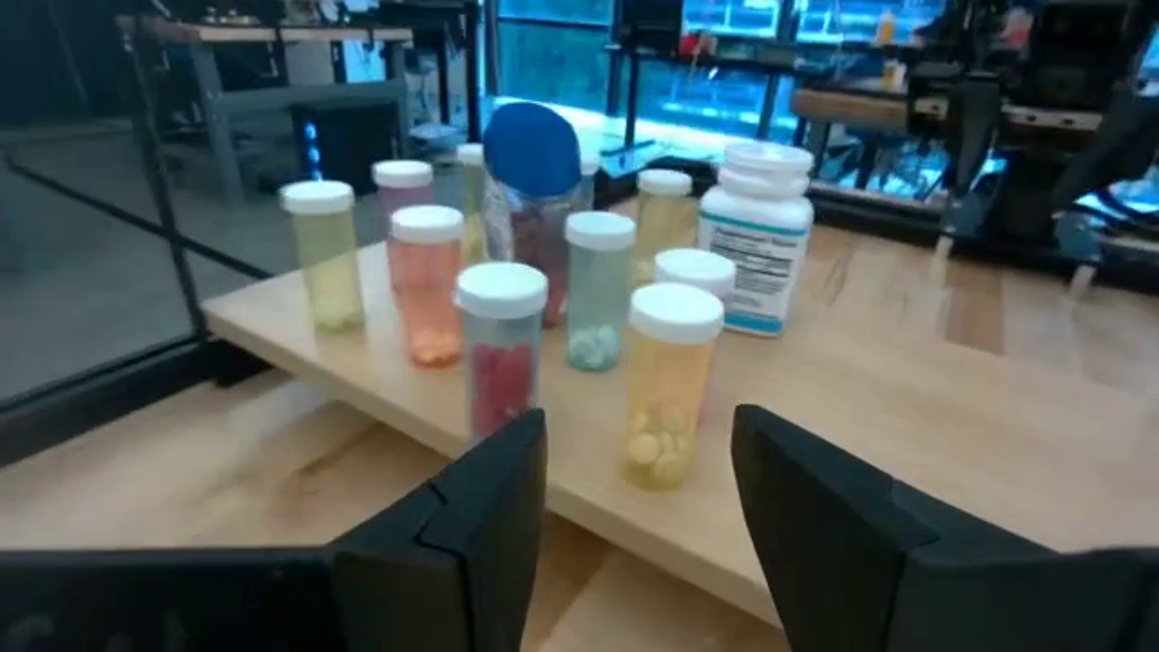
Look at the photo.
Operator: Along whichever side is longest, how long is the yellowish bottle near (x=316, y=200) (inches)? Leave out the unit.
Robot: 2.5
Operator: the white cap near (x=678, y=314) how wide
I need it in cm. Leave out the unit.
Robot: 2.6
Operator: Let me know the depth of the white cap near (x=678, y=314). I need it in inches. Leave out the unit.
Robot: 6.4
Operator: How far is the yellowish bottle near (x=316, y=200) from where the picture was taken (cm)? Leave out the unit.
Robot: 23.4
